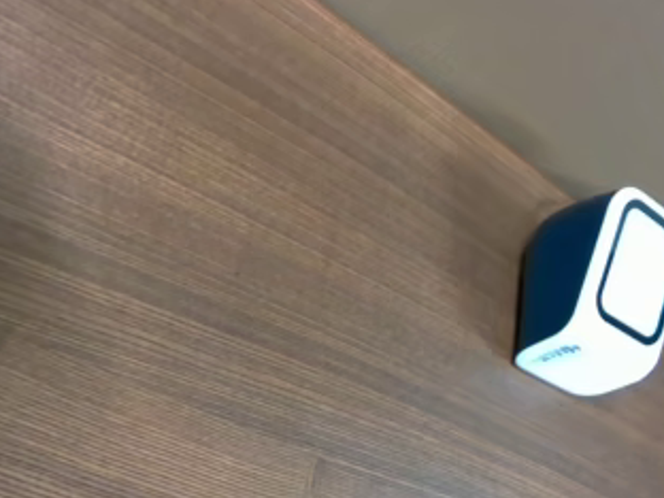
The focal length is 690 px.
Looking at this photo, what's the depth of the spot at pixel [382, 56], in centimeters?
49 cm

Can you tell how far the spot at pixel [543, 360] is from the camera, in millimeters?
459 mm

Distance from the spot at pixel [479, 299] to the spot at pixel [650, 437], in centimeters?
20 cm

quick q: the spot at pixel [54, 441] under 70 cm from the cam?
yes

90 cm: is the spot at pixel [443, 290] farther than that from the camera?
no

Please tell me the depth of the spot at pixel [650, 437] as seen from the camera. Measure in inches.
21 in

